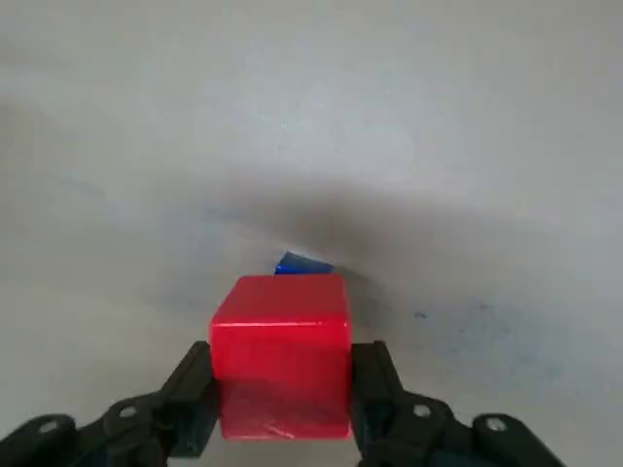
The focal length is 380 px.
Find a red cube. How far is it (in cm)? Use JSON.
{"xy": [279, 330], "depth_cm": 11.6}
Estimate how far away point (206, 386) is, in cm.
11.2
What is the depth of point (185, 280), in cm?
24.8
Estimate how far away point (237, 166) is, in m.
0.234
